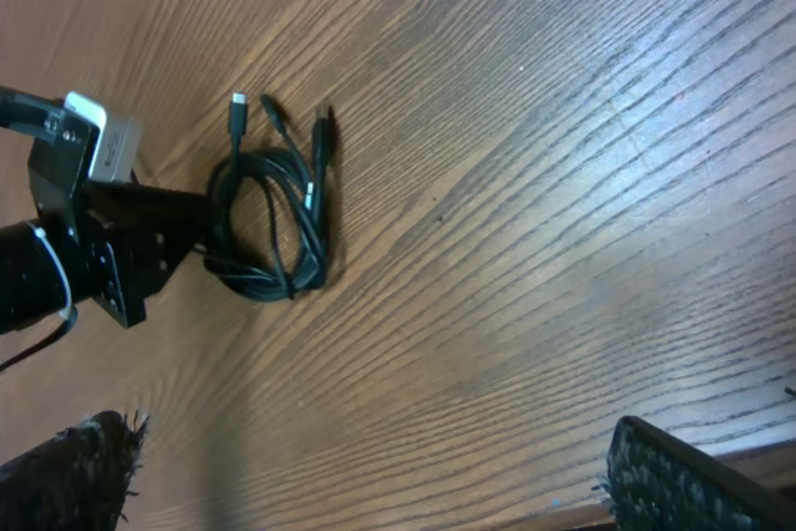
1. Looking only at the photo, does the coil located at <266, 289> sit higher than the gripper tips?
Yes.
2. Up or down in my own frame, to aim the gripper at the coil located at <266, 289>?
Down.
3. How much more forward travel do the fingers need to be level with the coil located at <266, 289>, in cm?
~24.5 cm.
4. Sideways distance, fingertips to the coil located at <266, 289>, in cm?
Left: 8.6 cm.
